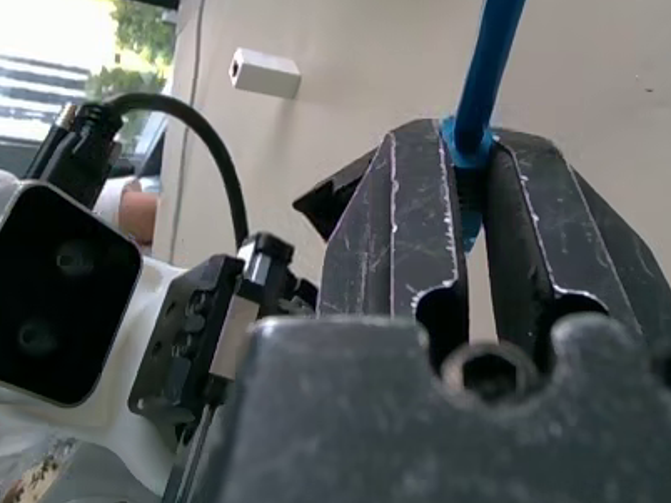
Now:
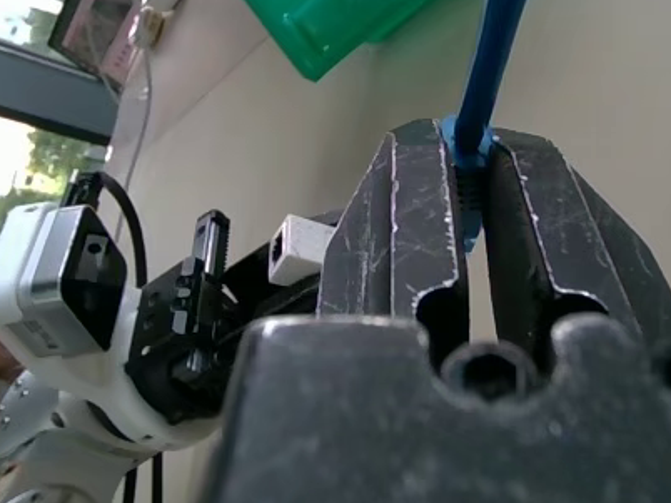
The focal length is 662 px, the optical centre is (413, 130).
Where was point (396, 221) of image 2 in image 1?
on the gripper
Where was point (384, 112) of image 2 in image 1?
out of view
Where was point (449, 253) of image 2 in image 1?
on the gripper
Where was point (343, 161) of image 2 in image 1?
out of view
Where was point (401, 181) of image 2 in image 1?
on the gripper
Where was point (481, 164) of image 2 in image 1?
on the gripper
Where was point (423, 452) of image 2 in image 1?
on the gripper
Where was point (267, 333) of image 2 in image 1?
on the gripper
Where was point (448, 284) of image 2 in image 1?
on the gripper
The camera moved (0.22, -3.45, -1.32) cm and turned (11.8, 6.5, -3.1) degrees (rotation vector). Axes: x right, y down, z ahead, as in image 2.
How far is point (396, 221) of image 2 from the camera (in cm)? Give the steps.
Match in image 1: it moves with the camera, so can't triangulate
Depth: about 7.0 cm
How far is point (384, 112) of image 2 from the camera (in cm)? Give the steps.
Match in image 1: out of view, so can't triangulate
Depth: about 28.0 cm
